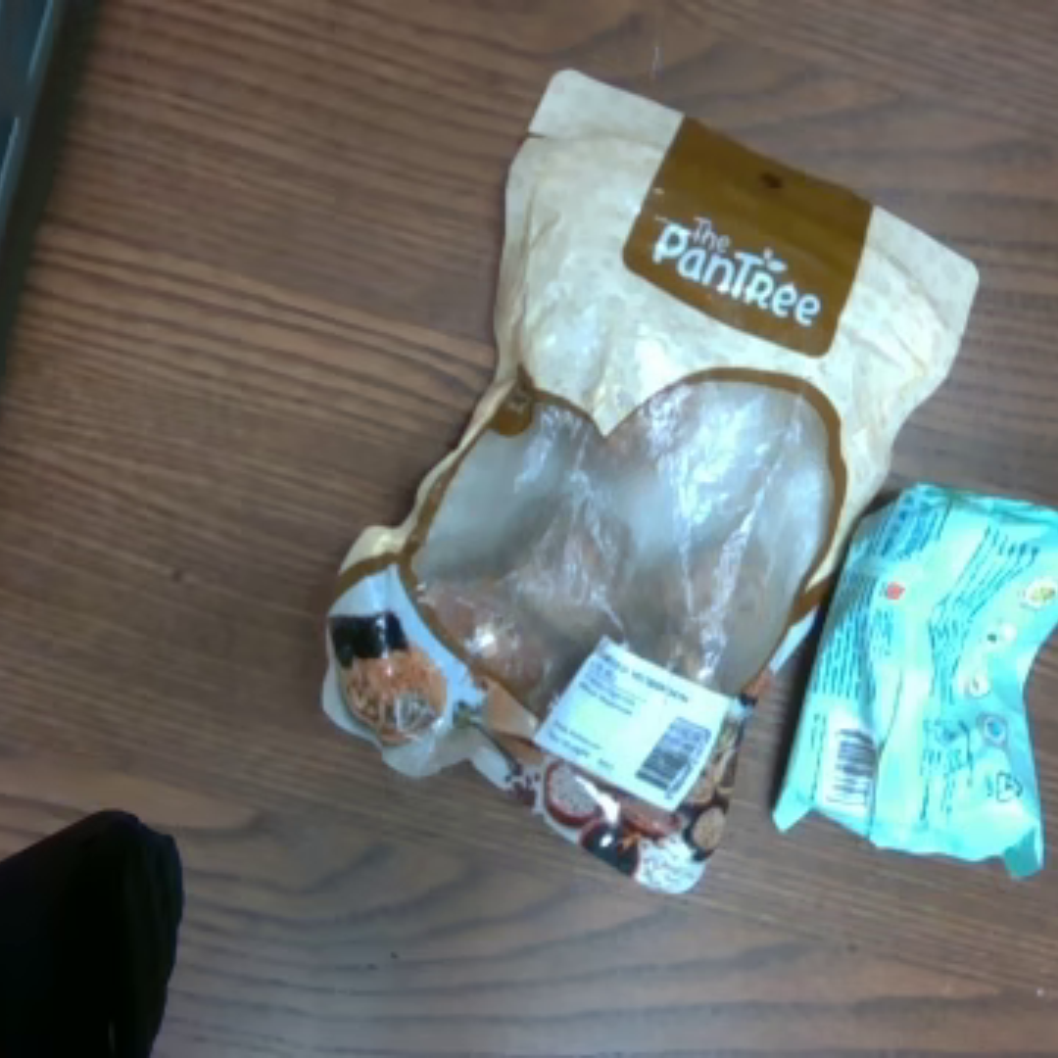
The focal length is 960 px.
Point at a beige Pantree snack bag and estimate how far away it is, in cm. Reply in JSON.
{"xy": [568, 618], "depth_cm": 27.6}
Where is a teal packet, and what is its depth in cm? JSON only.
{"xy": [974, 568], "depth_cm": 28.6}
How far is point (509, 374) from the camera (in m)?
0.28
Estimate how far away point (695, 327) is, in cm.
28.2
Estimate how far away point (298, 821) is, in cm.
30.1
